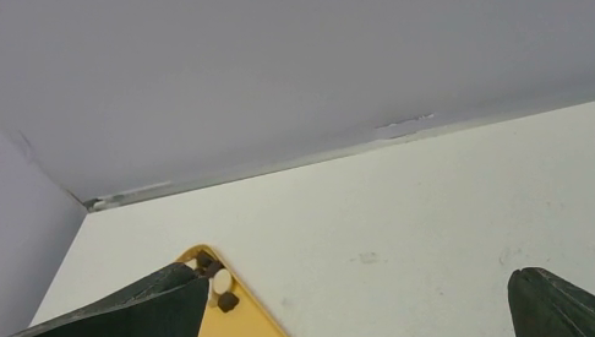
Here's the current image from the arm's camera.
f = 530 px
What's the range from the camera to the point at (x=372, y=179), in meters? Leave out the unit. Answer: 0.785
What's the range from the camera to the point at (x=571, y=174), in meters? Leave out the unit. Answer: 0.630
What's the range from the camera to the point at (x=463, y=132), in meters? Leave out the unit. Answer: 0.770
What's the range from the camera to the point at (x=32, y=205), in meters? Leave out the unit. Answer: 1.030
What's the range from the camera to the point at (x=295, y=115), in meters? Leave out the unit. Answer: 0.867
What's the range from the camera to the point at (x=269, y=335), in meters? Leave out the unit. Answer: 0.668
